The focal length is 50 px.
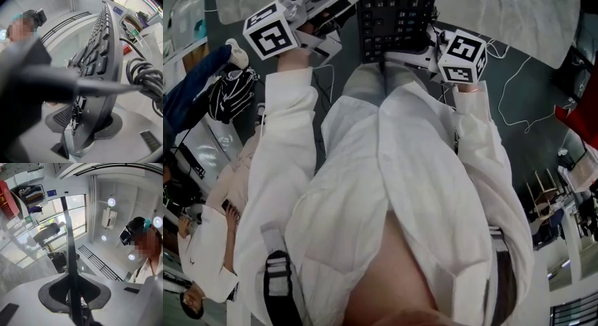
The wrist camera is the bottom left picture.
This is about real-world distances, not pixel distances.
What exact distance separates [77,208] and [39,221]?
289.3cm

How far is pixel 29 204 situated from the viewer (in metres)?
1.264

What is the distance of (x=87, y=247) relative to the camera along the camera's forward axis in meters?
6.032

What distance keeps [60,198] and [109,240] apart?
19.188ft

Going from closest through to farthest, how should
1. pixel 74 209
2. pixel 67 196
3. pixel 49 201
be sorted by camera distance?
pixel 49 201 → pixel 67 196 → pixel 74 209

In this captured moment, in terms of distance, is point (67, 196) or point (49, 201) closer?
point (49, 201)

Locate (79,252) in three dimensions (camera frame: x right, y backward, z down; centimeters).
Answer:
(-20.9, -544.8, 80.1)

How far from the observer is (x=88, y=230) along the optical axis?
559.1cm

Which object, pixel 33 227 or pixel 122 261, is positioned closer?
pixel 33 227

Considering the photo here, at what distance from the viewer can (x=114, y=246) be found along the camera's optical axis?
18.379 feet

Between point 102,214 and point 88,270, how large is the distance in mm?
5192

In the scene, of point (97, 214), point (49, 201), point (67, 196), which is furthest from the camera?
point (97, 214)

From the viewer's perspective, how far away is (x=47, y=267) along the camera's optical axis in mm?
489

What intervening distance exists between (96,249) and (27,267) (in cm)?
601.7

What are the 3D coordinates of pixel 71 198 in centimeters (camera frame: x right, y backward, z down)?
(-56.5, -297.9, -313.8)

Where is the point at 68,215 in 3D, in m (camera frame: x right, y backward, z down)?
(-0.848, -3.550, -2.099)

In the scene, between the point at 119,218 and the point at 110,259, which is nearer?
the point at 119,218

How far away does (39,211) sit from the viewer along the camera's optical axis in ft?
5.892

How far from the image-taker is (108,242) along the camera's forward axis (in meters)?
5.993

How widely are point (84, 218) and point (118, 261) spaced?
5.234 m

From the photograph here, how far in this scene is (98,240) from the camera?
667.2 cm

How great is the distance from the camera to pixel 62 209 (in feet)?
10.129

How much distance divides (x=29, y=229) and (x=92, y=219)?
15.747ft
